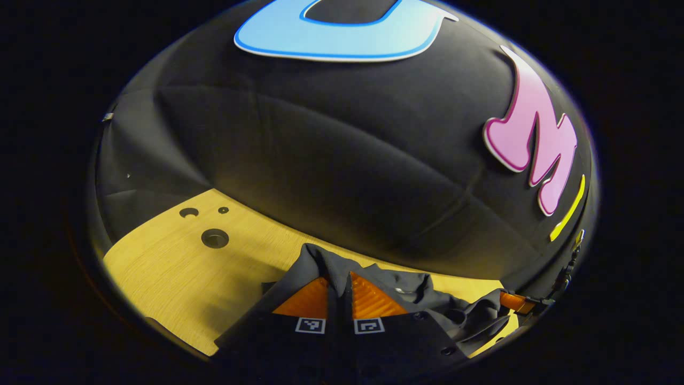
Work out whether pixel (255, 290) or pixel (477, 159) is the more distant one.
Pixel (255, 290).
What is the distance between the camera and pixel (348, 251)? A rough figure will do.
331 mm.
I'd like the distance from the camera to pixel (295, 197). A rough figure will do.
261 mm.
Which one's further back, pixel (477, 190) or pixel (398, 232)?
Pixel (398, 232).
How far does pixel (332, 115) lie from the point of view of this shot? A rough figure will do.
165 mm.
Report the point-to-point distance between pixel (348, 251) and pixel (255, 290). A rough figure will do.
197 mm.
